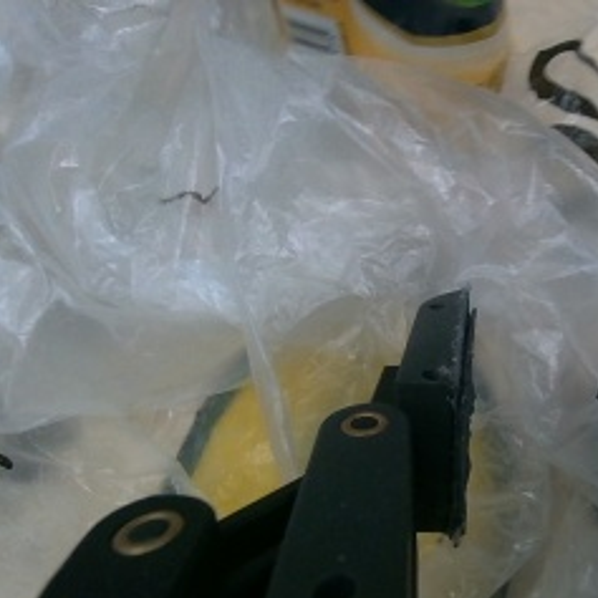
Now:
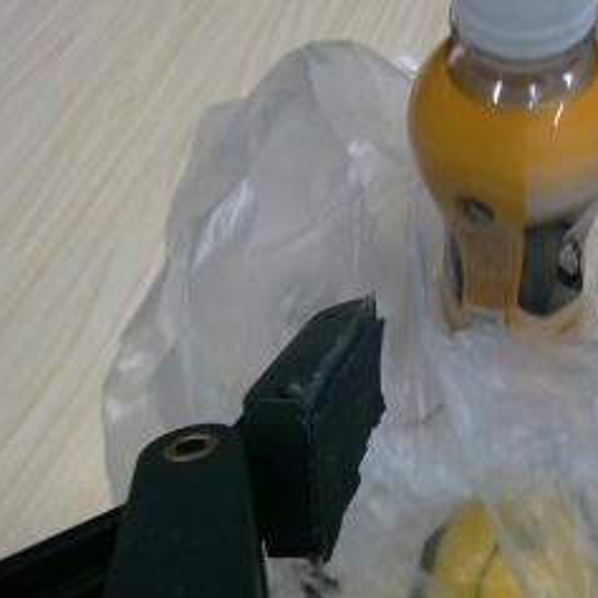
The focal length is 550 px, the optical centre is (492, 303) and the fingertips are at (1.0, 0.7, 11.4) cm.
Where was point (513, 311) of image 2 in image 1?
[352, 14]
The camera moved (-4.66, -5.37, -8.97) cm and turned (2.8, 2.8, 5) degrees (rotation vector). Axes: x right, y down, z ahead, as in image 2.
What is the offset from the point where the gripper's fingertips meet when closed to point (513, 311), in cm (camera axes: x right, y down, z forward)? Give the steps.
Match in image 1: (352, 14)
Lens distortion: small
Without the rotation = (352, 14) rotated by (-2.8, -2.8, -5) degrees = (303, 58)
Parallax in y = 58 - 311 = -253 px
Pixels from centre = 58 - 303 = -245 px
Depth = (focal length · move down - pixels from centre · move ahead) / parallax = (550 · (-5.37) - (-245) · (-8.97)) / (-253) = (-2953.5 - 2197.65) / (-253) = -5151.15 / (-253) = 20.4 cm
Right of the camera = (x - centre x) · depth / focal length = (513 - 492) · 20.4 / 550 = 0.8 cm
Down from the camera = (y - centre y) · depth / focal length = (311 - 303) · 20.4 / 550 = 0.3 cm
Offset = (right, down, depth) - fingertips = (0.8, 0.3, 20.4) - (1.0, 0.7, 11.4) = (-0.2, -0.4, 9.0) cm
Between the fingers? no
